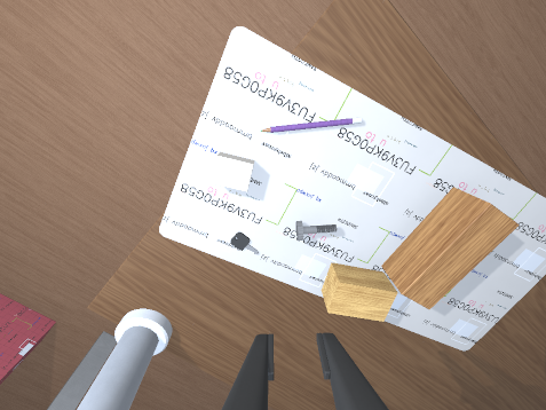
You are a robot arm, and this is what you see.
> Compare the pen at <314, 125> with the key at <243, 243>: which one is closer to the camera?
the pen
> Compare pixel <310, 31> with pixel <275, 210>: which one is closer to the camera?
pixel <310, 31>
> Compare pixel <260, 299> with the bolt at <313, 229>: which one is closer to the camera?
the bolt at <313, 229>
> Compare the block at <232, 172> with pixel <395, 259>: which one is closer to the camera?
the block at <232, 172>
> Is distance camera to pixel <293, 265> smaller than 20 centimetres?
no
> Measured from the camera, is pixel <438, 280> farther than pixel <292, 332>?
no
